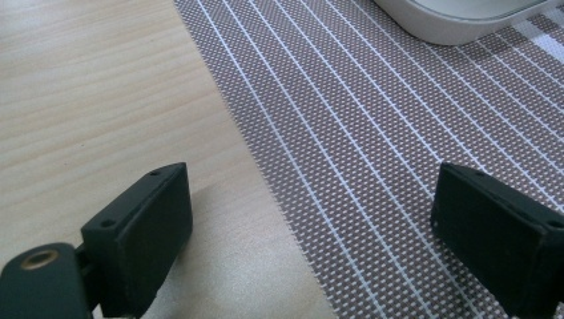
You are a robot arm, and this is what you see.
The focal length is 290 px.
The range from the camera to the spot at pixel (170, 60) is 13.8 centimeters.
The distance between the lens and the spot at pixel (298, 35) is 14.7 centimeters.
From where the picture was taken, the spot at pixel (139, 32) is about 14.8 centimeters away.
